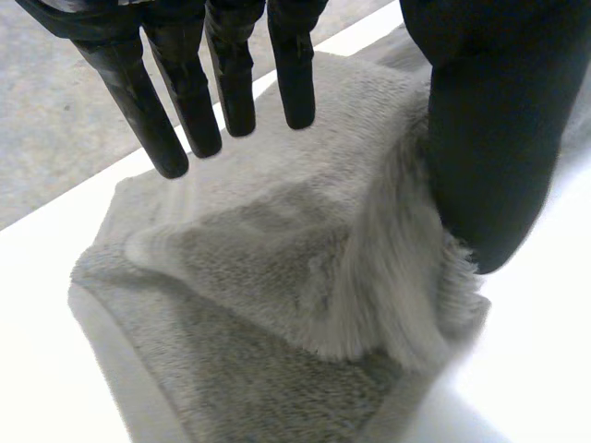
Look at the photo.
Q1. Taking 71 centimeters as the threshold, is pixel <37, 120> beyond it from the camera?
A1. No.

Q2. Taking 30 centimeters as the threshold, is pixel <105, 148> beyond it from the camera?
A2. Yes.

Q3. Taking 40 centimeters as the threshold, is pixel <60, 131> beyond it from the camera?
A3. Yes.

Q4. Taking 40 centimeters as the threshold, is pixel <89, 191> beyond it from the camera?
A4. Yes.

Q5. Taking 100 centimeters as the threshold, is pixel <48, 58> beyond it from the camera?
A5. No.

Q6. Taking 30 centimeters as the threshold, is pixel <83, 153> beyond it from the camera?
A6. Yes.

